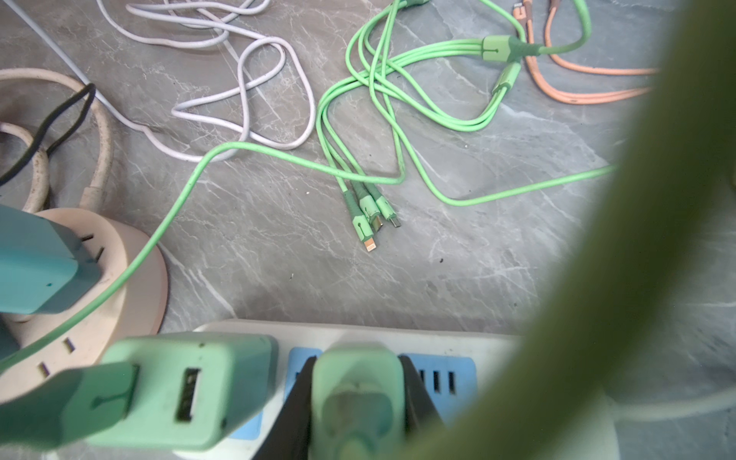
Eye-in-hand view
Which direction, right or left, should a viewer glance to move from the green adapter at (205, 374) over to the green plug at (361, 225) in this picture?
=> right
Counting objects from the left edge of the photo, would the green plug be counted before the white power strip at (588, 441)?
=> yes
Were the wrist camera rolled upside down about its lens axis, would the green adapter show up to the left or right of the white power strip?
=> right
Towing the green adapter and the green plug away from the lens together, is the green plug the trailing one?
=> no
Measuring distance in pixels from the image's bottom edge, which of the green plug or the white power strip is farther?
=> the green plug
